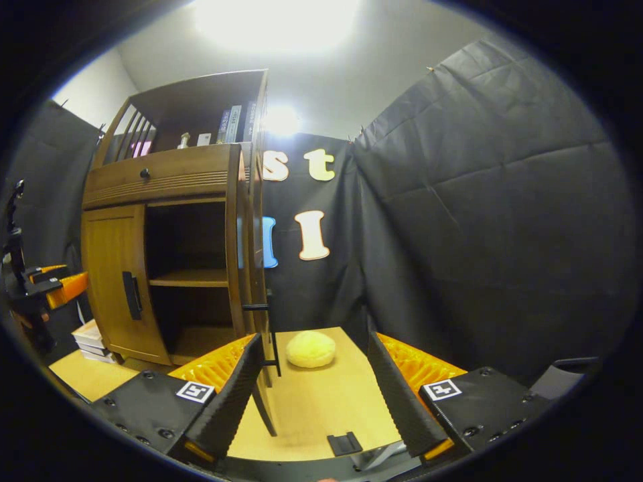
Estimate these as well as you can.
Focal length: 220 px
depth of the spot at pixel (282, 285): 1260 mm
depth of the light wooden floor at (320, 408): 404 mm
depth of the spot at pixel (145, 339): 397 mm
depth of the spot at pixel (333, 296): 1342 mm
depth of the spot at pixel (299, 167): 1332 mm
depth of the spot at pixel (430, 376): 77 mm
